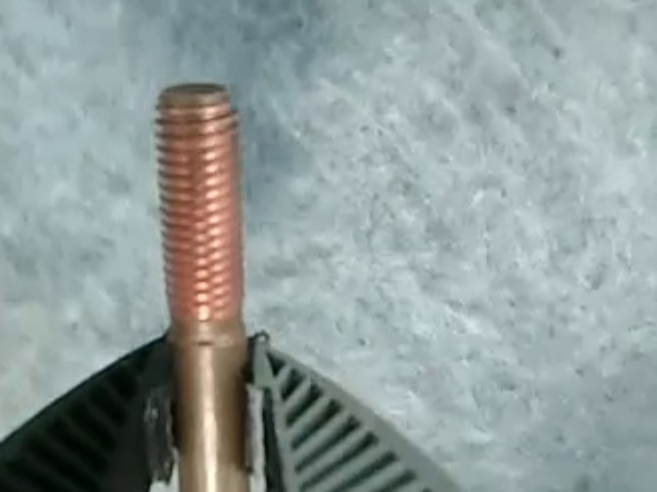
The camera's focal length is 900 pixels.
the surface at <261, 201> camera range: 162 millimeters
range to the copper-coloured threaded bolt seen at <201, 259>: 120 millimeters
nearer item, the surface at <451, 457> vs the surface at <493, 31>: the surface at <493, 31>
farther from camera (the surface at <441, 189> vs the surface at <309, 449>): the surface at <441, 189>
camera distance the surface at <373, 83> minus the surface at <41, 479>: 59 millimeters
